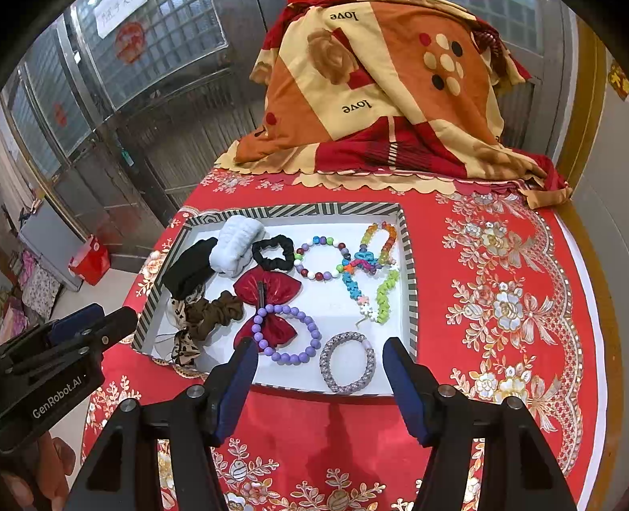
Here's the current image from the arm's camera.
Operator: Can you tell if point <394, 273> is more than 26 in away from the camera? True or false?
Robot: false
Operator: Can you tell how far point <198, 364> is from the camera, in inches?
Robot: approximately 10 in
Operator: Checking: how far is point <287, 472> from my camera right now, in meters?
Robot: approximately 0.16 m
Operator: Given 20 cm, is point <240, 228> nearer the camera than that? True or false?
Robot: false
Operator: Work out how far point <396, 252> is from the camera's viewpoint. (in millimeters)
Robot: approximately 291 mm
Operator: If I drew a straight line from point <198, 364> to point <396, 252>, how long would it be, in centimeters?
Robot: approximately 27 cm
